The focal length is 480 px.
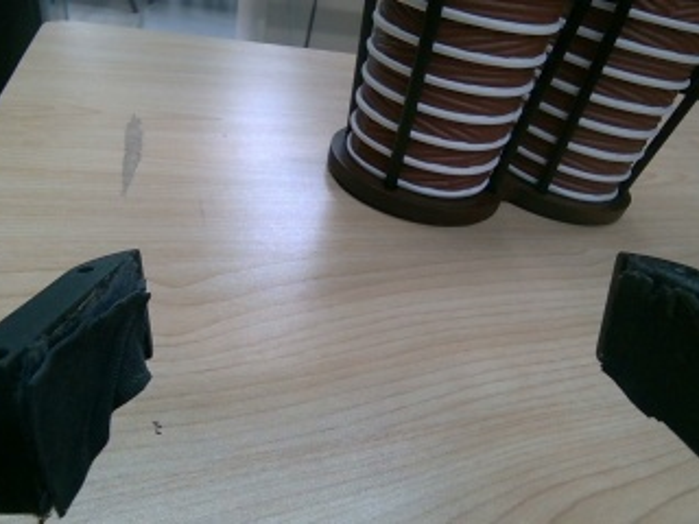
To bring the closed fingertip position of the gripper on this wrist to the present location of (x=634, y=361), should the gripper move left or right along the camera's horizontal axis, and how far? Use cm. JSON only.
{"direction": "right", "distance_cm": 4.7}

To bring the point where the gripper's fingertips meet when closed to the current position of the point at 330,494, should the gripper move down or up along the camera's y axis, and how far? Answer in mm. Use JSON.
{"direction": "down", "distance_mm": 57}

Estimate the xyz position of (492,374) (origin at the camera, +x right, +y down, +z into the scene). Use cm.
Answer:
(5.4, 4.3, 18.2)

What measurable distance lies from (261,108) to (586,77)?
208 millimetres

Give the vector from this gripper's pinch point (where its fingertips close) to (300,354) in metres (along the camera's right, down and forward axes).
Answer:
(-0.021, 0.026, 0.055)

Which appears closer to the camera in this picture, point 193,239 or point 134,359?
point 134,359

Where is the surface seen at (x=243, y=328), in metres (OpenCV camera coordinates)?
(-0.039, 0.025, 0.173)

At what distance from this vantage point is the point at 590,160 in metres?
0.279

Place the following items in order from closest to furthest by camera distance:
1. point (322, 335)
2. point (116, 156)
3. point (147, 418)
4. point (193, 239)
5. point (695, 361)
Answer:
1. point (695, 361)
2. point (147, 418)
3. point (322, 335)
4. point (193, 239)
5. point (116, 156)

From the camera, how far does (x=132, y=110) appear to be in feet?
0.967

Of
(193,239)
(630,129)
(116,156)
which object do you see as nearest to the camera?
(193,239)

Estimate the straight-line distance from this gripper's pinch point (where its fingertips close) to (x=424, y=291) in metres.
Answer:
0.104

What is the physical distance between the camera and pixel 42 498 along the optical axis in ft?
0.198

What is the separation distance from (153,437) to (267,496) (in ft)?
0.120

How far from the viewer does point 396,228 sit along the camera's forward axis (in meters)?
0.250

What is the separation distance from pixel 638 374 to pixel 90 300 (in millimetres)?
93

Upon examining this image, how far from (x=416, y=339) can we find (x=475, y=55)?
0.412 ft

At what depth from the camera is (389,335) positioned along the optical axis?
18.7cm

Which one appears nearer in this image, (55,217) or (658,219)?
(55,217)

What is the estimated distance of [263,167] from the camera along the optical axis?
0.272 meters

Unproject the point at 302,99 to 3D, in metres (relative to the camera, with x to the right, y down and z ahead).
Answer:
(-0.037, -0.129, 0.373)

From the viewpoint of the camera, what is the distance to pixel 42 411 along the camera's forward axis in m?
0.058

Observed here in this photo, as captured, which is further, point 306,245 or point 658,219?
point 658,219

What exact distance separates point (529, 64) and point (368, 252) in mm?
113

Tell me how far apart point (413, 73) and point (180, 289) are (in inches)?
5.52

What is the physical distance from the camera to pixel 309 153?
0.299 metres

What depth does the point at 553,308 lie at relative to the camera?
0.730 ft
